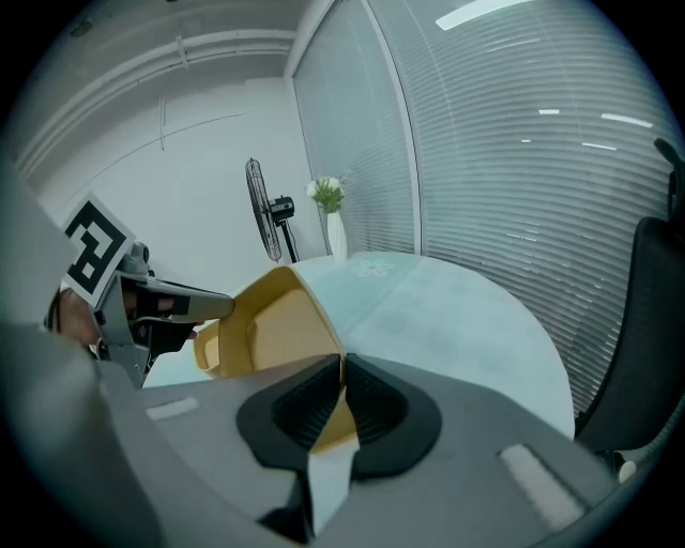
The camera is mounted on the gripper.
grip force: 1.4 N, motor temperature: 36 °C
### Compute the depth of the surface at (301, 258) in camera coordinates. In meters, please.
1.652 m.

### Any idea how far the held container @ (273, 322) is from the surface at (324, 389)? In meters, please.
0.117 m.

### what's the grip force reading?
1.4 N

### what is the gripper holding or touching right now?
a yellowish open box-like container

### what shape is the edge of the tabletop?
the tabletop has a rounded, curved edge.

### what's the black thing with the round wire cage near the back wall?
it's an electric fan on a stand.

